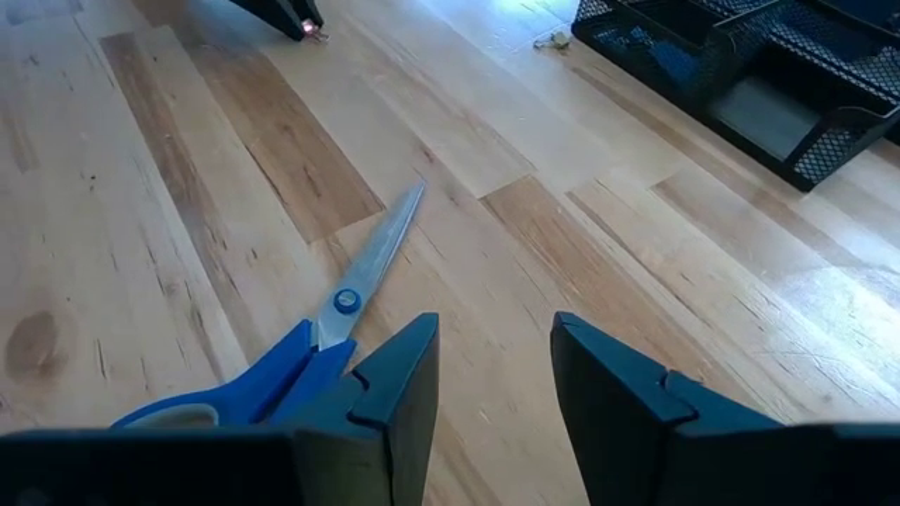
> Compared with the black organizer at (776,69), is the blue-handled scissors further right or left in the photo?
left
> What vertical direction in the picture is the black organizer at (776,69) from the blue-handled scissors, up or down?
up
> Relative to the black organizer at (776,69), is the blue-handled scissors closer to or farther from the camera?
closer
